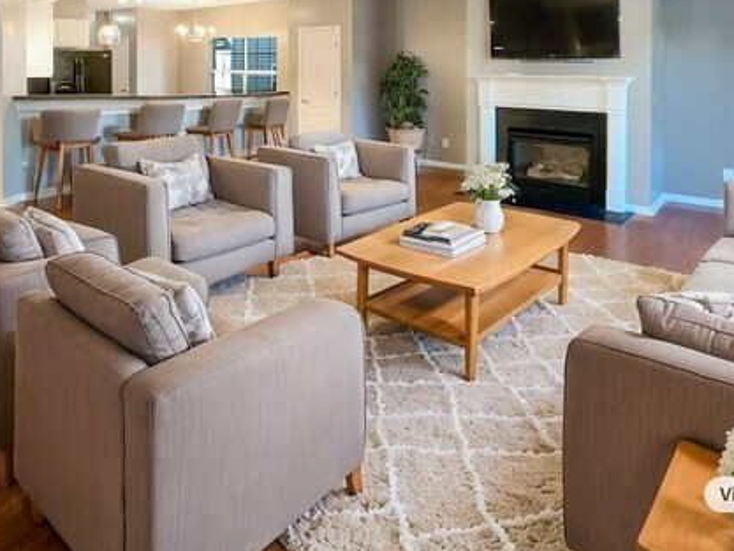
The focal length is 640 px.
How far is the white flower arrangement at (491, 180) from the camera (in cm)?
355.5
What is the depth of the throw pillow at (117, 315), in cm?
161.1
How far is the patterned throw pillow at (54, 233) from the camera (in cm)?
235.5
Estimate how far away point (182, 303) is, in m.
1.72
